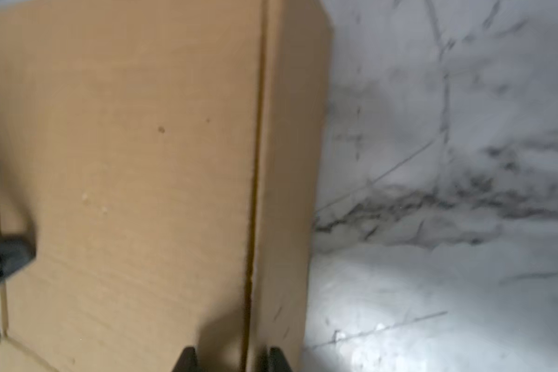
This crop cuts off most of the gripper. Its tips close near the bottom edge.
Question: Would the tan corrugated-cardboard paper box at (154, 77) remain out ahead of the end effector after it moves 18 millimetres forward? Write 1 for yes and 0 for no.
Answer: 1

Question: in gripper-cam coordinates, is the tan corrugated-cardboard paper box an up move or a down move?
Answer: Up.

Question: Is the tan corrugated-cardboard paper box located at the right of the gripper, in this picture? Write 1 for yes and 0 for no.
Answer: 0

